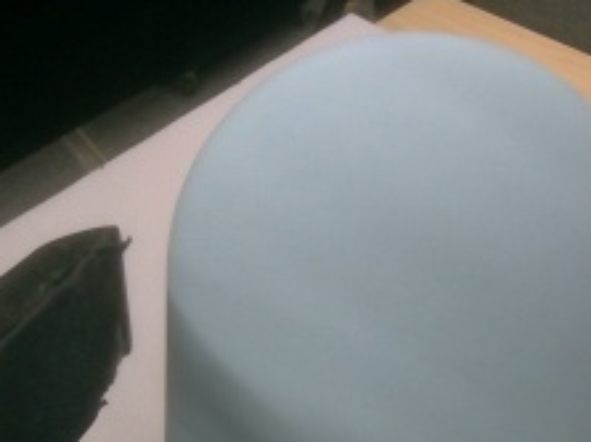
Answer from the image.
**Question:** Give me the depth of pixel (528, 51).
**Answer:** 466 millimeters

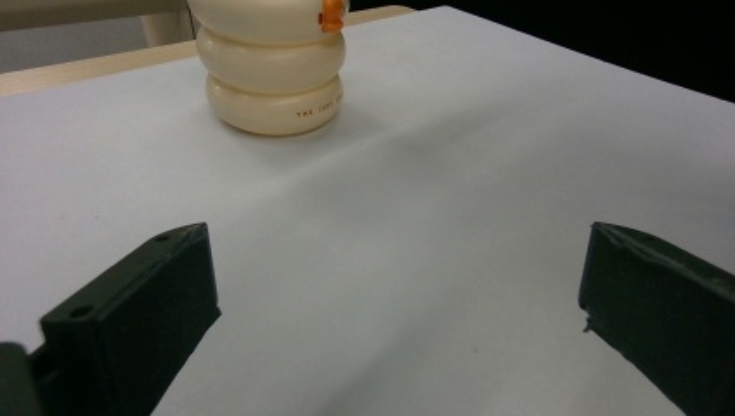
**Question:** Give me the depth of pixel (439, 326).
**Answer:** 179 millimeters

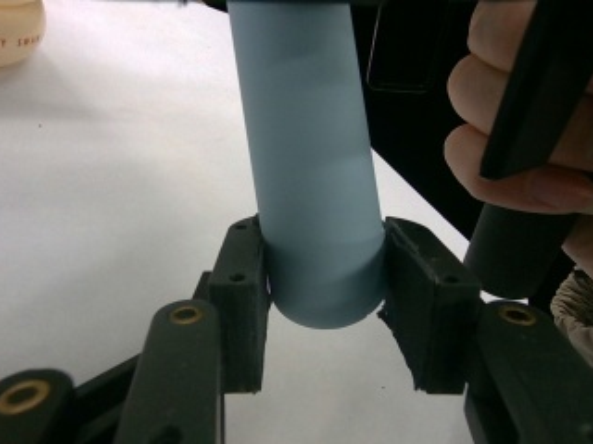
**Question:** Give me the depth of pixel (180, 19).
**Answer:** 388 millimeters

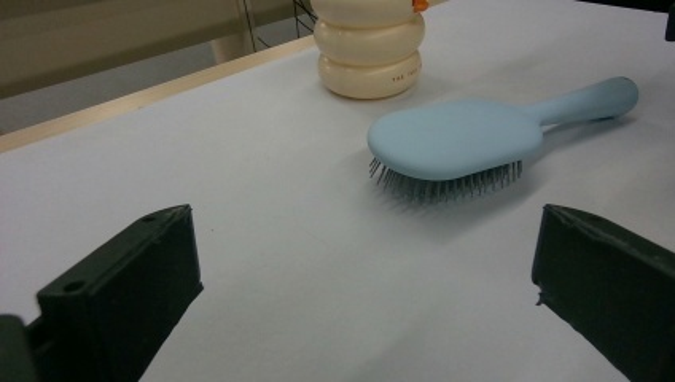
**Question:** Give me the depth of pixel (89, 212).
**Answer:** 237 millimeters

